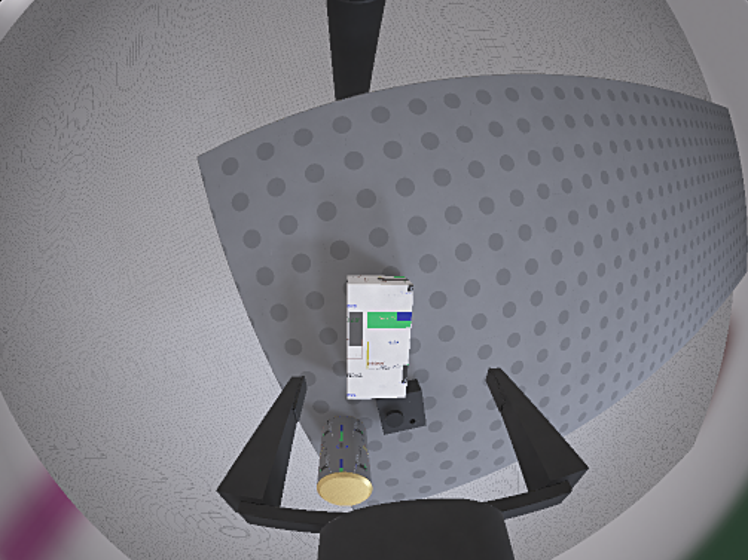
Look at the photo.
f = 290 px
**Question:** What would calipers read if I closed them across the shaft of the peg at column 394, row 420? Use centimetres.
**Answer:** 2.5

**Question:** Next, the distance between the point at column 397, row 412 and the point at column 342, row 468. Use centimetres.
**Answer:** 10.8

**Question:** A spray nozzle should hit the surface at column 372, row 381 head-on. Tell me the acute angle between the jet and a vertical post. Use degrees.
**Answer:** 0

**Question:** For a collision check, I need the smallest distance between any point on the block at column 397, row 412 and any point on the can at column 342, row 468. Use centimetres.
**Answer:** 2.5

